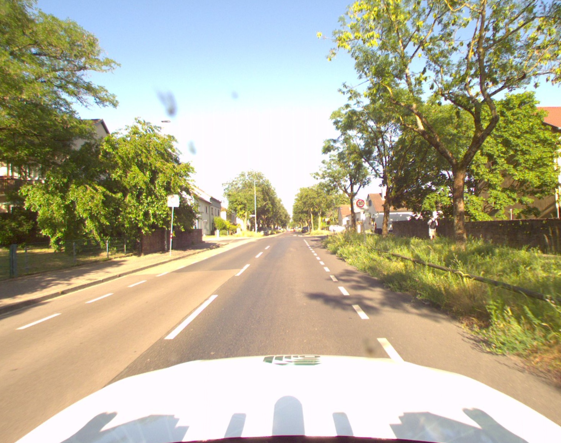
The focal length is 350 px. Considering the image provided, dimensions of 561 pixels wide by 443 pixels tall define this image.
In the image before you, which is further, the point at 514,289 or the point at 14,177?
the point at 14,177

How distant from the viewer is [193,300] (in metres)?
7.38

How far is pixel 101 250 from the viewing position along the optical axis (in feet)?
62.0

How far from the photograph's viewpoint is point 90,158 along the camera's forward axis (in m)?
18.1

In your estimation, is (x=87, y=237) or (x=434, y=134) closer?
(x=434, y=134)

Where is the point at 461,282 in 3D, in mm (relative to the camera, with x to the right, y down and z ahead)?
(3311, 1097, 6335)

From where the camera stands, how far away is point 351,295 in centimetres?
750

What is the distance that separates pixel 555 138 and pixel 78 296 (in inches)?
1048

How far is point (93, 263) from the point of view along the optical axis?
1535 centimetres

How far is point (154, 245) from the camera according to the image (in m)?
21.9

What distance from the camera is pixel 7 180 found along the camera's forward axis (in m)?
22.5

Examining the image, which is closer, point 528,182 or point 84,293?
point 84,293

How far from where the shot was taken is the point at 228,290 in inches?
332

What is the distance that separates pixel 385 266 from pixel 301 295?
351 cm

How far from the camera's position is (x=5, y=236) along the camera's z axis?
18.1 m

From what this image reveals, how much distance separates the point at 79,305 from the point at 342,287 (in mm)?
5894

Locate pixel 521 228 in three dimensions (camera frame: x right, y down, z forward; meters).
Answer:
(10.19, 0.29, 14.59)

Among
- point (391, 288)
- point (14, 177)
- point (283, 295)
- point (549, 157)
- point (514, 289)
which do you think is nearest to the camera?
point (514, 289)

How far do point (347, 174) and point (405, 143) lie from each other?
9.13 metres

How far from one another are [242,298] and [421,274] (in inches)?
151

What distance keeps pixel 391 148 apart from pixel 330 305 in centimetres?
1784

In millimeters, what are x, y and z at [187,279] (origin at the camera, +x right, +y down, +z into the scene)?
(-2770, 1731, 10510)

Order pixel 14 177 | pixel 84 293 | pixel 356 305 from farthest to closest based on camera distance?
1. pixel 14 177
2. pixel 84 293
3. pixel 356 305
